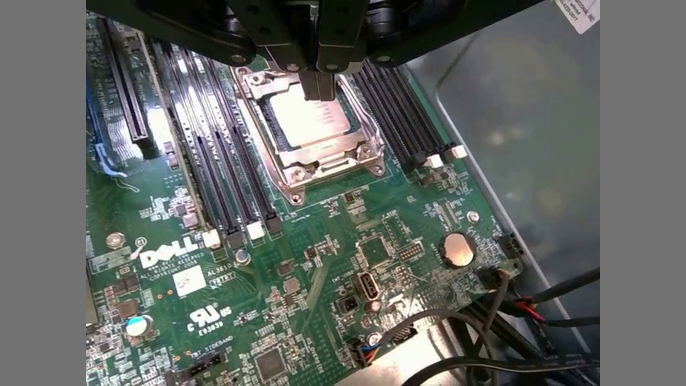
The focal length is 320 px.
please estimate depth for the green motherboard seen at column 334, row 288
Looks like 6.8 inches.
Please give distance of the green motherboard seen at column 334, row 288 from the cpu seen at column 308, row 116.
approx 4.1 inches
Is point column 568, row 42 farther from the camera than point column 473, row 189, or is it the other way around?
Point column 473, row 189, I'd say.
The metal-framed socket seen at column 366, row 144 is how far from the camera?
Roughly 8.0 inches from the viewpoint.
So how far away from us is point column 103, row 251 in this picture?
Maybe 6.1 inches.
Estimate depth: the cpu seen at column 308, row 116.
The depth is 7.8 inches.
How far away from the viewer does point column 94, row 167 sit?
The depth is 6.1 inches.
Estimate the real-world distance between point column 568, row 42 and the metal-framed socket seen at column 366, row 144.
~4.4 inches
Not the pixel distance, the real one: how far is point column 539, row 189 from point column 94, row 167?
That's roughly 9.3 inches.
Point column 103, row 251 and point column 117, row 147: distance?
About 2.3 inches.
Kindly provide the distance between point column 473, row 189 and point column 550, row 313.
Close to 3.5 inches.
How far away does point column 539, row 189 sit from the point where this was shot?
I'd say 7.0 inches.
